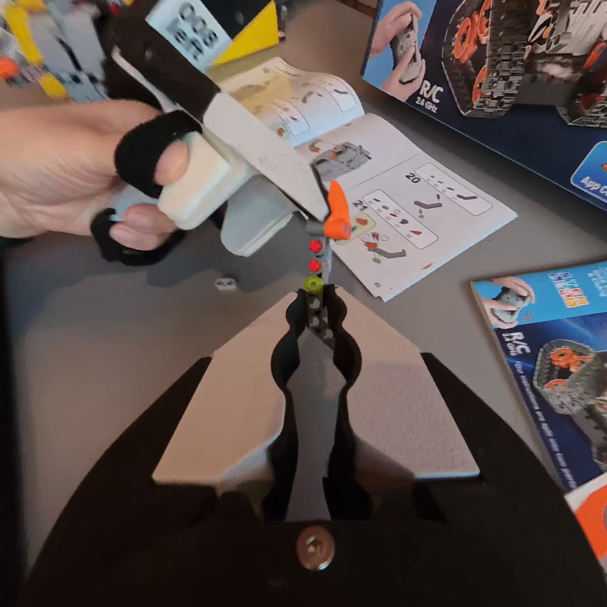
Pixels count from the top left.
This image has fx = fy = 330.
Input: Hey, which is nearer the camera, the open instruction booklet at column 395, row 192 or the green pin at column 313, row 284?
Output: green pin
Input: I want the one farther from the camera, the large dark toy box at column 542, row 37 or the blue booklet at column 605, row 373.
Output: large dark toy box
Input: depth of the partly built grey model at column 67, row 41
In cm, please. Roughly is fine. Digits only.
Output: 27
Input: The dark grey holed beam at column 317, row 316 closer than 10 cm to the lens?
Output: no
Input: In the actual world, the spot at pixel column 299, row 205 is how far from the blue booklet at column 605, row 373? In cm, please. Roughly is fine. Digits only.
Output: 18
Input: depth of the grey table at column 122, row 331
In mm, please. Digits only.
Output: 233
